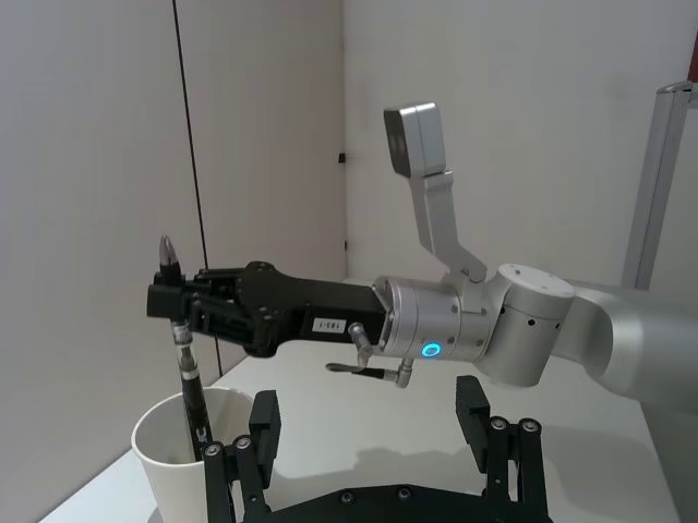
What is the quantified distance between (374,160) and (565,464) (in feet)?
1.900

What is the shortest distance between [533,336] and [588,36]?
56.1 centimetres

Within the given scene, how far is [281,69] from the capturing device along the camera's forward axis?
0.626m

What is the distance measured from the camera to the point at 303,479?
0.406 meters

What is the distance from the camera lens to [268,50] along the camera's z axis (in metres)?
0.592

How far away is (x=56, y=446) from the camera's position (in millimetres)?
369

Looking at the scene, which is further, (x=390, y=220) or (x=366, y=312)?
(x=390, y=220)

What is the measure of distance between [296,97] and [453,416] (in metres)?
0.507

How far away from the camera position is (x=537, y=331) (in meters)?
0.291

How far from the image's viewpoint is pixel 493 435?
0.494 ft

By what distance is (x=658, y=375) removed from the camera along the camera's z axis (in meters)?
0.286

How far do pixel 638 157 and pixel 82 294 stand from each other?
759mm

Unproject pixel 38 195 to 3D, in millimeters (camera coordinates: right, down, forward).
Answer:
(-248, -47, 338)

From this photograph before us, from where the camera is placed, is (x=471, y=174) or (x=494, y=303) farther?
(x=471, y=174)

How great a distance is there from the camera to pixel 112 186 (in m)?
0.398

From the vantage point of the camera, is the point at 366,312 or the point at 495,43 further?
the point at 495,43

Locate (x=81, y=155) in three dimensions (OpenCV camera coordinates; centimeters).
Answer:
(-23.2, -8.6, 36.7)

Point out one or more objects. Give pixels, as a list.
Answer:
- thin dark cable (193, 163)
- cup (172, 459)
- pen (191, 372)
